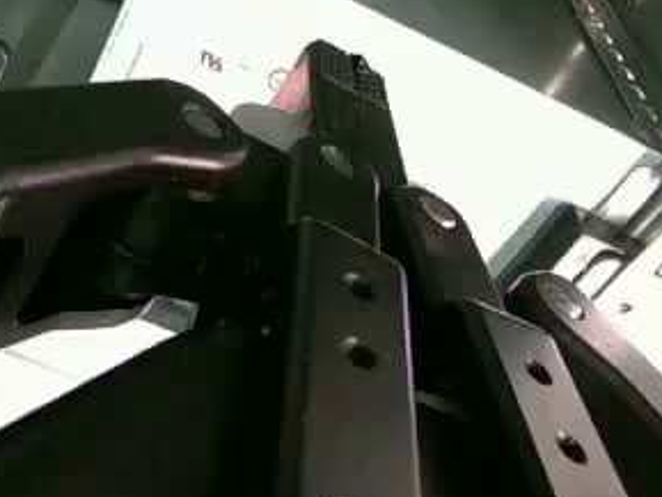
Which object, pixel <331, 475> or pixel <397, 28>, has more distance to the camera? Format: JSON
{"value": "pixel <397, 28>"}
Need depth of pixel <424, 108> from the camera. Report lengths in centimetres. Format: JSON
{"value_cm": 22}
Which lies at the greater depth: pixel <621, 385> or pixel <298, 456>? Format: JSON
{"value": "pixel <621, 385>"}
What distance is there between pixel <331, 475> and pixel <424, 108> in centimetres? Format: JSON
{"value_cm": 16}
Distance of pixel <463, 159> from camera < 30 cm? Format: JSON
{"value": true}
